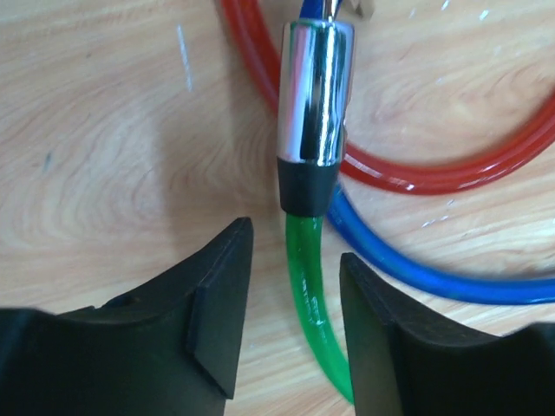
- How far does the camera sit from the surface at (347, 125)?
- Looks like 15.5 cm.
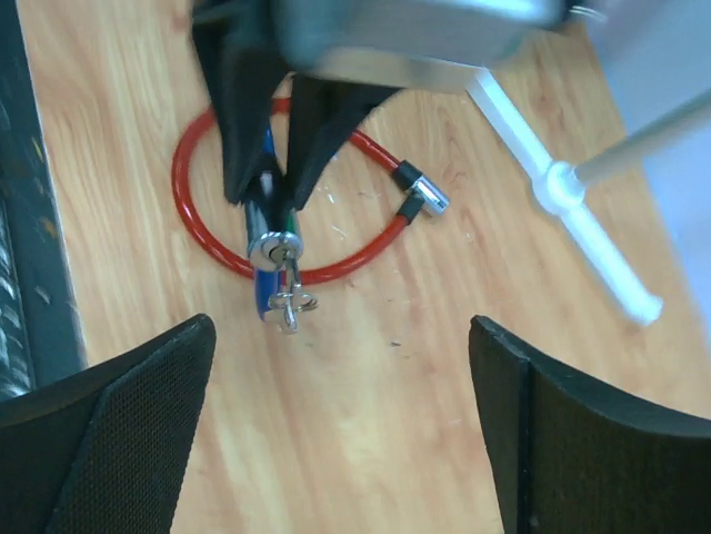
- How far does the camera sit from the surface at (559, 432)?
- Looks like 8.2 cm.
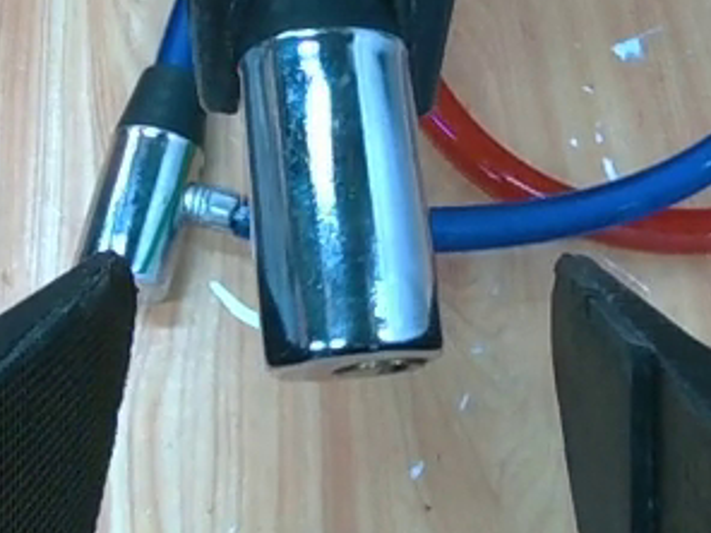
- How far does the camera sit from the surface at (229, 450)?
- Looks like 26.4 cm.
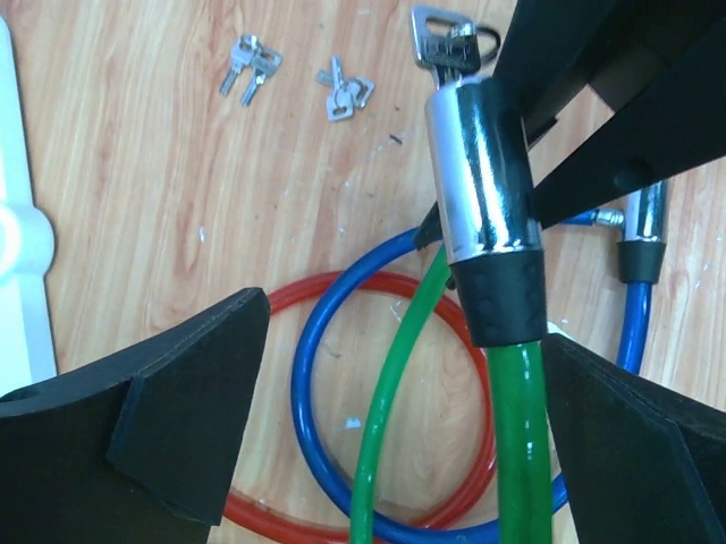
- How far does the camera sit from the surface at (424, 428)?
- Looks like 28.8 cm.
